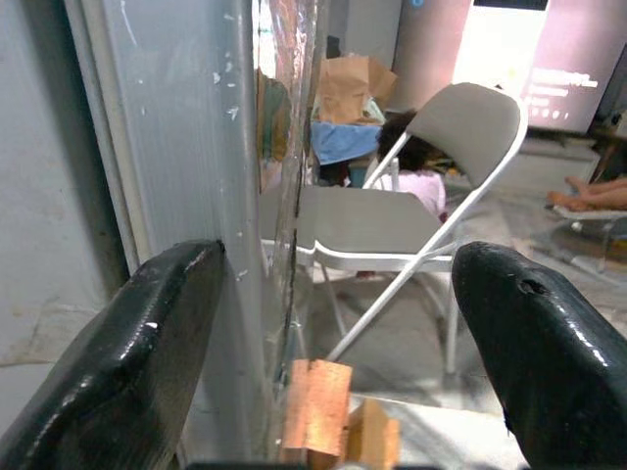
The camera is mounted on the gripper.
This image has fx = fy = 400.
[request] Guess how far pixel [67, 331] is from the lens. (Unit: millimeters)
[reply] About 108 mm
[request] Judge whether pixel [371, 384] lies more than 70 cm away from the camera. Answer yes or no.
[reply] Yes
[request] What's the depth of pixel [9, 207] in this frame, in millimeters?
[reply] About 94 mm
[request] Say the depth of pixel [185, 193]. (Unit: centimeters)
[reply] About 9.4 cm
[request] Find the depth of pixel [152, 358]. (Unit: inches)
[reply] About 2.5 in
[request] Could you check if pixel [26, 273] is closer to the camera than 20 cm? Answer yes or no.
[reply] Yes
